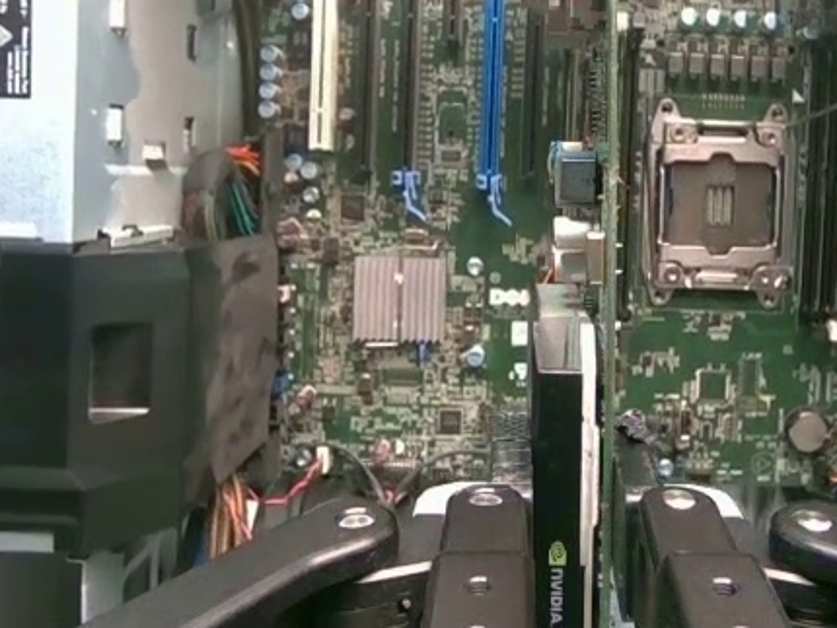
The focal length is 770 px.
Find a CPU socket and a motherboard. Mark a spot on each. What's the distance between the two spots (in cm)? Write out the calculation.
CPU socket: pixel (721, 191), depth: about 38.4 cm
Motherboard: pixel (440, 119), depth: about 38.1 cm
Gap in the image plane: about 14.4 cm
Depth gap = 38.4 - 38.1 = 0.3 cm
Distance = sqrt(gap in the image plane^2 + depth gap^2) = sqrt(14.4^2 + 0.3^2) = 14.4 cm
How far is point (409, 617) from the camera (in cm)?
9.5
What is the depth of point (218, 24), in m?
0.35
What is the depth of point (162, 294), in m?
0.26
